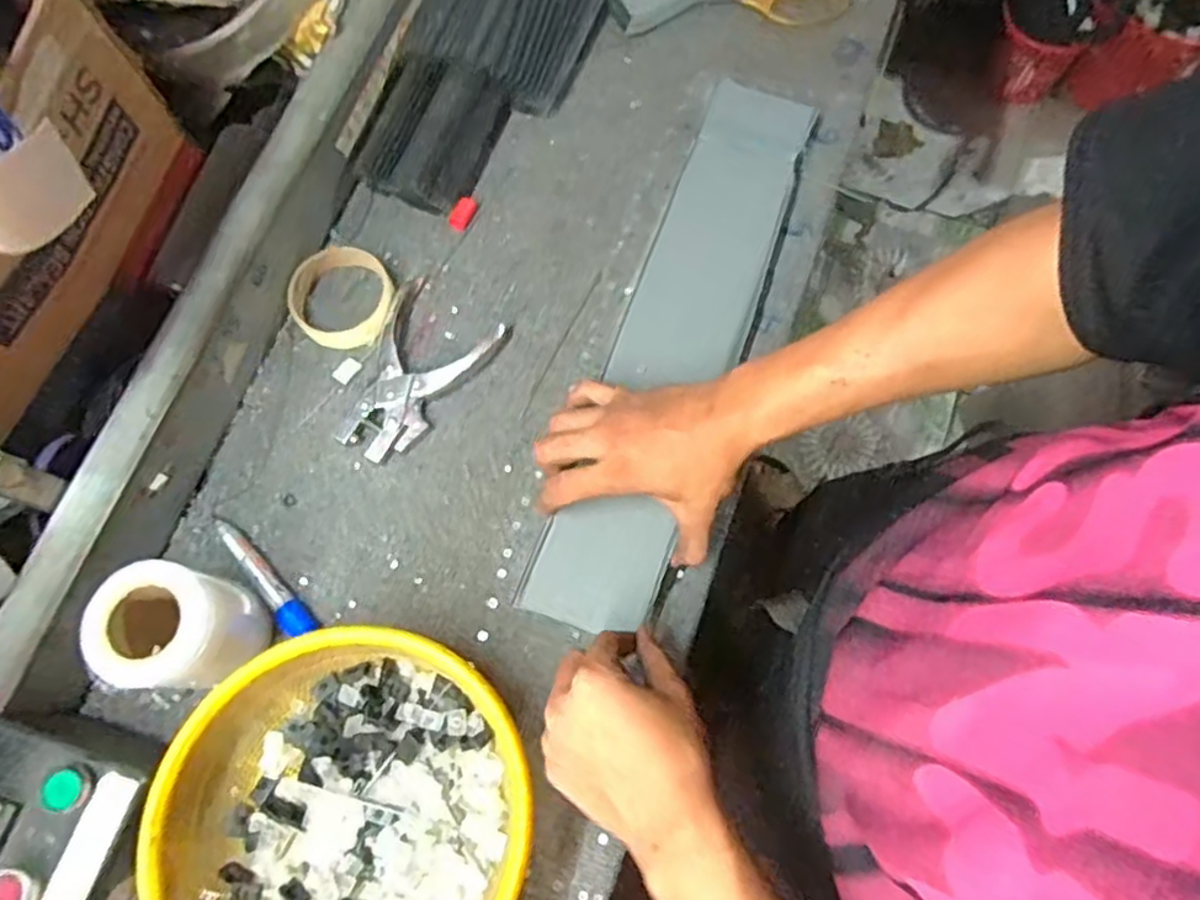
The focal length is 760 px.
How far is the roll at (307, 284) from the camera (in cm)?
65.7
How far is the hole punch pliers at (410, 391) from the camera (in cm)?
63.7
